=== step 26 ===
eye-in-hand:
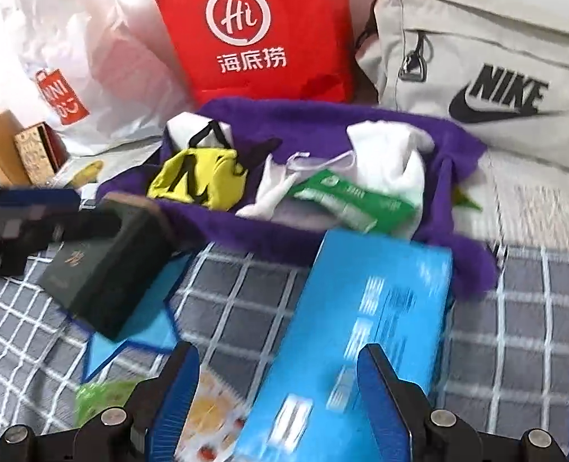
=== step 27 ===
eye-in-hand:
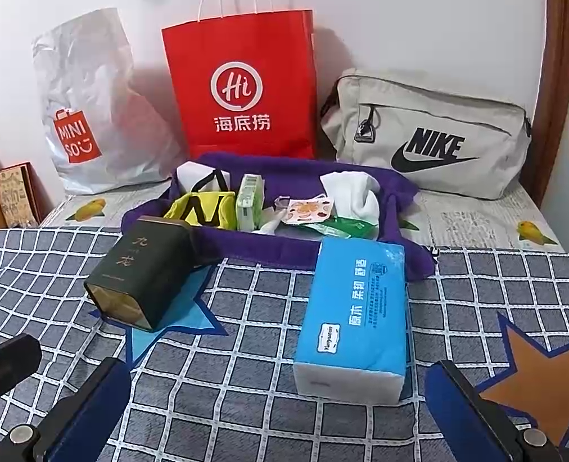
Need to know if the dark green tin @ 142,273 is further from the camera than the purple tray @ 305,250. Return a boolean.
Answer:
False
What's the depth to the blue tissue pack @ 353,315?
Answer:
27.5 cm.
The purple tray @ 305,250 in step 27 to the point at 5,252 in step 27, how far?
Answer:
51.8 cm.
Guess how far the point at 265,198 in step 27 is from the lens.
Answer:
52.8 cm.
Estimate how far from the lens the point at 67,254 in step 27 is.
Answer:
44.3 cm.
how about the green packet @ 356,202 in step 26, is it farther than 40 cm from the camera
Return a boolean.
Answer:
False
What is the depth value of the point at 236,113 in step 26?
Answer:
45.8 cm.
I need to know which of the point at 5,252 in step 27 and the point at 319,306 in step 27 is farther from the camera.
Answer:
The point at 5,252 in step 27.
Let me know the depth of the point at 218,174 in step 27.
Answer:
47.9 cm.
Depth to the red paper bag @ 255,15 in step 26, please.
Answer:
36.2 cm.
